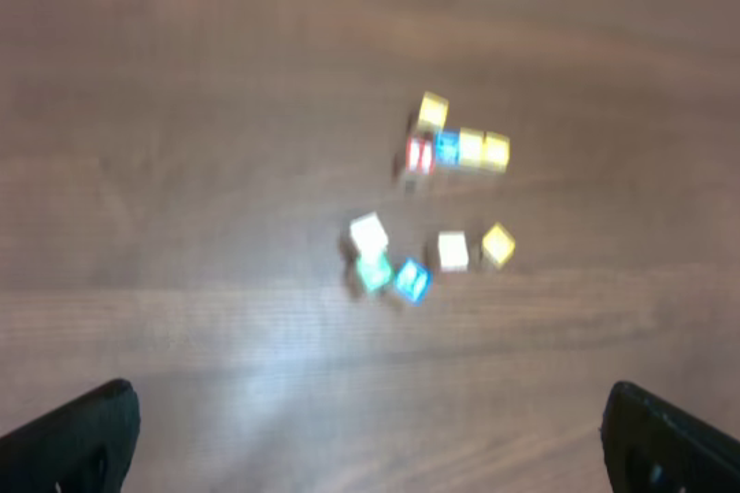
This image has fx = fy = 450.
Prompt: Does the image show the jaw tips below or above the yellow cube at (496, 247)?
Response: below

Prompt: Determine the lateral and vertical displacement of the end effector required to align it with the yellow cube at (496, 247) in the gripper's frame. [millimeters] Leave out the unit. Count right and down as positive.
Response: 135, 127

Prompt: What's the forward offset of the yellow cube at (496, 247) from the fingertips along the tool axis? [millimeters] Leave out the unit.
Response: 337

